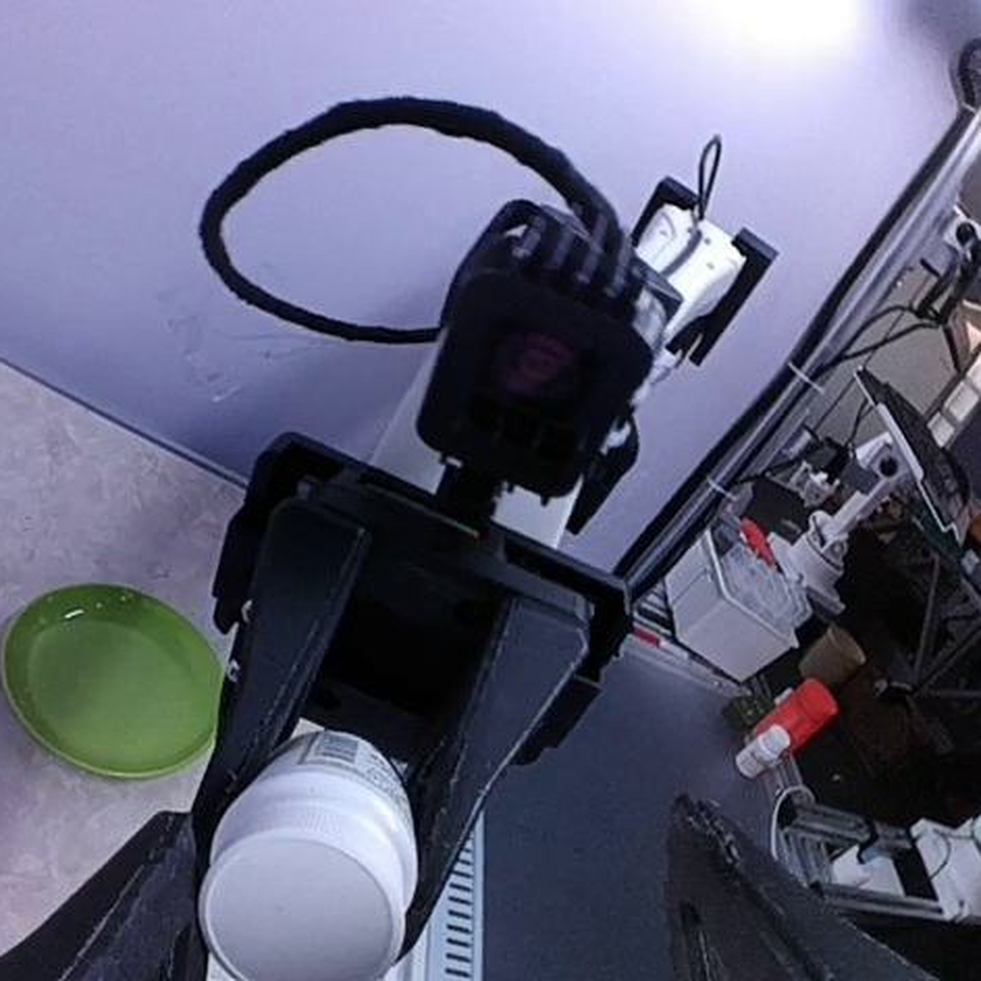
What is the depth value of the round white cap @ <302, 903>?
3in.
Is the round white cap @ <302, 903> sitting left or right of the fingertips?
Left.
